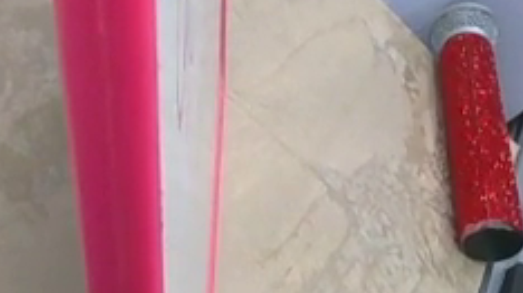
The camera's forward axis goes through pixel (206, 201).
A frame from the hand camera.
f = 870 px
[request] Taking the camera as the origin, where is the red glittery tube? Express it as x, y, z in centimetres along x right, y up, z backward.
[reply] (19.2, 12.6, -64.8)
